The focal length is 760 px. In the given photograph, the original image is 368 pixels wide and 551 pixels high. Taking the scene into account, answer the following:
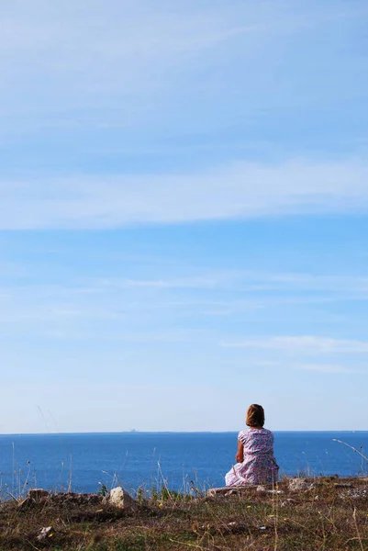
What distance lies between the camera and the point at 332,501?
30.7 ft

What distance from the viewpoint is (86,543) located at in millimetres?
7164

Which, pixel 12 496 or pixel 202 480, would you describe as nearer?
pixel 12 496

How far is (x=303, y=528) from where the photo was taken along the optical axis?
7578 mm

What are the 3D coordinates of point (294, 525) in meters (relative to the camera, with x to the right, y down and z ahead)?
(1.11, 2.52, 7.67)

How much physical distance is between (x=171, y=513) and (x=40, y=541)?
1861 millimetres

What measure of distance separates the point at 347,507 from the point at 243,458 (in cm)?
342

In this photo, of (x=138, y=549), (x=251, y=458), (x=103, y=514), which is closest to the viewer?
(x=138, y=549)

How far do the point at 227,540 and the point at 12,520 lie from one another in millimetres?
2449

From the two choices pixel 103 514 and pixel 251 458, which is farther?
pixel 251 458

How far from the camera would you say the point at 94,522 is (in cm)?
827

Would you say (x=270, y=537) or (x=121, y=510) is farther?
(x=121, y=510)

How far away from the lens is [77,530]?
306 inches

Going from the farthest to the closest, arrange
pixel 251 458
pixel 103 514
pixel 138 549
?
pixel 251 458, pixel 103 514, pixel 138 549

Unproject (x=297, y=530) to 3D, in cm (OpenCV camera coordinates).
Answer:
(112, 252, 753)

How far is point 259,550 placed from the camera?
6.61 meters

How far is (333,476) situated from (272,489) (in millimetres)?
2000

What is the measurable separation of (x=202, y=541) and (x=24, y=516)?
2.50 meters

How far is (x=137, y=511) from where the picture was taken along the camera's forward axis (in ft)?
28.7

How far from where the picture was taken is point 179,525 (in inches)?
310

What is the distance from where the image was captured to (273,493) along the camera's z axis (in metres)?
10.1

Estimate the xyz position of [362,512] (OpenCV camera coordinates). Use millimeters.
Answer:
(2000, 2664, 8555)

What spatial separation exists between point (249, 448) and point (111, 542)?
552 cm
